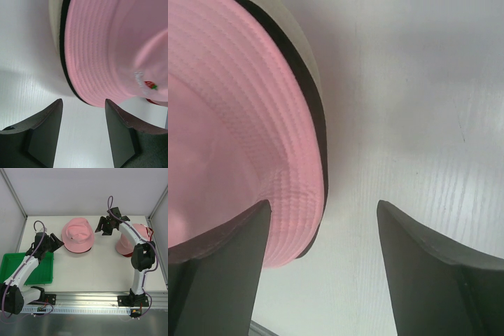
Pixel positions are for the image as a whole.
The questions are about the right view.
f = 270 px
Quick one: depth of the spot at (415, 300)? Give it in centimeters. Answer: 8.9 cm.
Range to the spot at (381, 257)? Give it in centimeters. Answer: I'd say 31.5 cm.
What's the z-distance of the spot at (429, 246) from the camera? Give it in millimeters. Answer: 84 mm.
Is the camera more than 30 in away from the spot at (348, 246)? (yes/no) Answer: no
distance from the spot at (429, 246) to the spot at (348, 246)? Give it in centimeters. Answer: Approximately 25.9 cm.
